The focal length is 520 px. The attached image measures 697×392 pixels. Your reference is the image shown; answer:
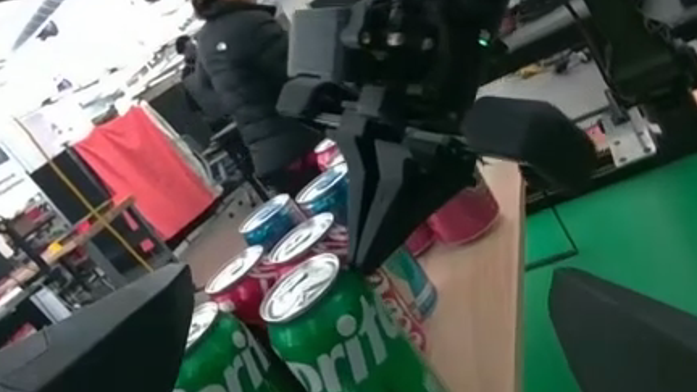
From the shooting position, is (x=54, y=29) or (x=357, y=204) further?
(x=54, y=29)

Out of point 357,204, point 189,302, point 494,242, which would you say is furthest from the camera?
point 494,242

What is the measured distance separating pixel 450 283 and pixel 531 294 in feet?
0.697

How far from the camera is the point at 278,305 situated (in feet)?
0.937

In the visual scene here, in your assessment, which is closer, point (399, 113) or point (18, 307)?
point (399, 113)

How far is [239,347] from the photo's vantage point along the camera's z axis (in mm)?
325

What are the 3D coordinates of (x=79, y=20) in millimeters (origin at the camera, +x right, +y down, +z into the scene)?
(-2524, -1651, 4768)

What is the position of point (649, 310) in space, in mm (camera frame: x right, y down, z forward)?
(47, 18, 84)

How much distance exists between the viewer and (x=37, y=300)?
10.126ft

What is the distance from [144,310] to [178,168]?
5.506 meters

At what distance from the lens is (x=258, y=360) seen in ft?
1.101

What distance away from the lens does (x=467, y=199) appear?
466mm

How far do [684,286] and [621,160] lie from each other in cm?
24.7

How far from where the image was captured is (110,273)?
159.71 inches

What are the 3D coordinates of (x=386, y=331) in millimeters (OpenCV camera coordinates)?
(20, 74, 287)

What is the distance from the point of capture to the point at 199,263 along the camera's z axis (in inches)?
182.12

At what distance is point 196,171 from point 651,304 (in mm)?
5578

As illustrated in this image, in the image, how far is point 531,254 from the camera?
0.673 m

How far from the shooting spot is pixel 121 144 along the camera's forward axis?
16.617ft

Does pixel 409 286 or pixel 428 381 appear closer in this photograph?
pixel 428 381

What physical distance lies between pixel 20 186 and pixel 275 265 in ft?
17.060

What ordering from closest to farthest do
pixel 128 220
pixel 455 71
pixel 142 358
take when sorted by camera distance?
1. pixel 142 358
2. pixel 455 71
3. pixel 128 220

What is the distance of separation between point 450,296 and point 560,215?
0.355 metres
